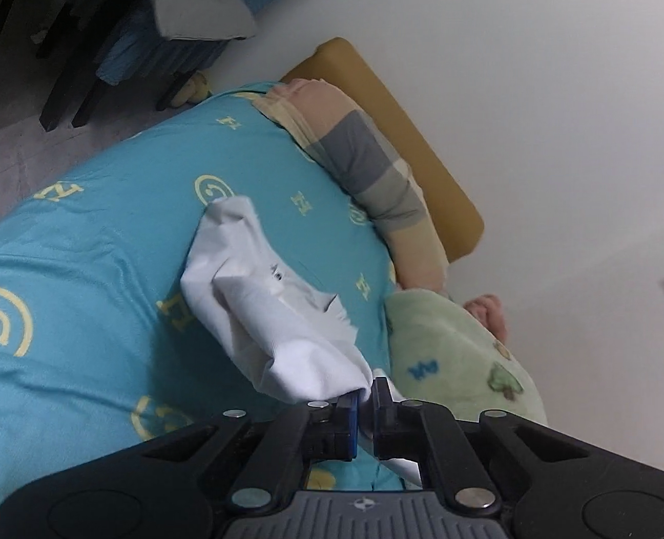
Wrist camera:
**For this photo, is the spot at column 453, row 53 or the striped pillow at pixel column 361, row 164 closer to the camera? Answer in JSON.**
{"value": "striped pillow at pixel column 361, row 164"}

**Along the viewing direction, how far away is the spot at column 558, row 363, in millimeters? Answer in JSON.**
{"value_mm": 1045}

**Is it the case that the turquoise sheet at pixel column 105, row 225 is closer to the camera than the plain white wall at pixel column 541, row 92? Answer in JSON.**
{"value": true}

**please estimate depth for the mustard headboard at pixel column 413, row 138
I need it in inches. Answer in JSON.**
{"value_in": 42.8}

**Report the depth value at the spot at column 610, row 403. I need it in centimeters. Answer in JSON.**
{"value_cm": 79.9}

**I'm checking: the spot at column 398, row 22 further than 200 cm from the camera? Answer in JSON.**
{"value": false}

